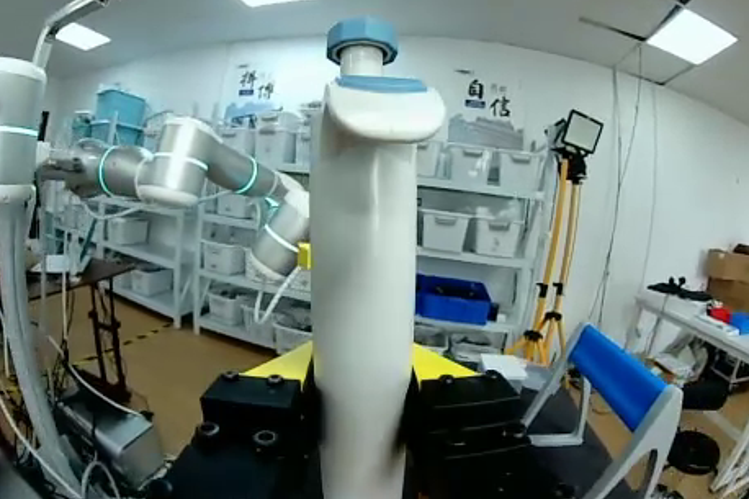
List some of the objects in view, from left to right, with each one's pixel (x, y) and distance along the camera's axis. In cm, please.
- white storage bin: [125, 231], 263.6 cm
- blue storage bin: [128, 108], 288.7 cm
- white storage bin: [144, 280], 261.4 cm
- white storage bin: [224, 259], 232.8 cm
- white storage bin: [224, 305], 242.5 cm
- white storage bin: [233, 205], 239.7 cm
- white storage bin: [241, 139], 231.2 cm
- white storage bin: [273, 144], 227.5 cm
- white storage bin: [427, 152], 203.7 cm
- white storage bin: [444, 231], 196.5 cm
- blue storage bin: [458, 300], 194.1 cm
- white storage bin: [470, 166], 203.0 cm
- white storage bin: [491, 236], 192.5 cm
- white storage bin: [517, 169], 194.0 cm
- yellow tripod: [535, 344], 177.3 cm

